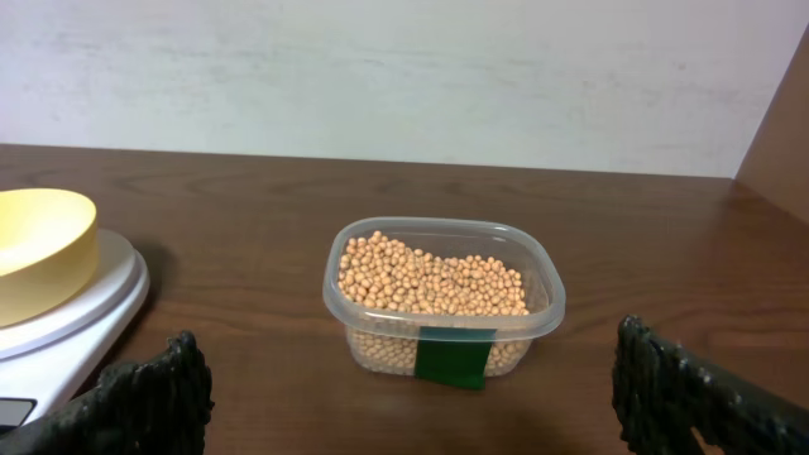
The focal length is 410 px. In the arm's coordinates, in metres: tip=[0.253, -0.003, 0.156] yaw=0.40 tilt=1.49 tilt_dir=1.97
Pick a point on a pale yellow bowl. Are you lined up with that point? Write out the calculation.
Pale yellow bowl: pixel (48, 282)
Where the gripper would land if lowered straight down: below the picture
Offset right in the picture ≈ -0.220 m
Offset up in the picture ≈ 0.141 m
Picture right, in the arm's axes = (cos(yaw), sin(yaw)) = (cos(0.40), sin(0.40)) = (0.921, 0.389)
Picture up, in the arm's axes = (-sin(yaw), cos(yaw)) = (-0.389, 0.921)
Move = offset right × picture right + offset up × picture up = -0.220 × (0.921, 0.389) + 0.141 × (-0.389, 0.921) = (-0.257, 0.044) m
Goal = tip + move = (0.253, -0.003) + (-0.257, 0.044) = (-0.004, 0.041) m
Distance to move = √((-0.257)² + 0.044²) = 0.261 m
Lined up (within 0.02 m)? 0.261 ≥ 0.02, so no
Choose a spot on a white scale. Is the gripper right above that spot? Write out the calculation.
White scale: pixel (54, 346)
Where the gripper would land if lowered straight down: below the picture
Offset right in the picture ≈ -0.220 m
Offset up in the picture ≈ 0.127 m
Picture right, in the arm's axes = (cos(yaw), sin(yaw)) = (cos(0.40), sin(0.40)) = (0.921, 0.389)
Picture up, in the arm's axes = (-sin(yaw), cos(yaw)) = (-0.389, 0.921)
Move = offset right × picture right + offset up × picture up = -0.220 × (0.921, 0.389) + 0.127 × (-0.389, 0.921) = (-0.252, 0.031) m
Goal = tip + move = (0.253, -0.003) + (-0.252, 0.031) = (0.001, 0.028) m
Distance to move = √((-0.252)² + 0.031²) = 0.254 m
Lined up (within 0.02 m)? 0.254 ≥ 0.02, so no
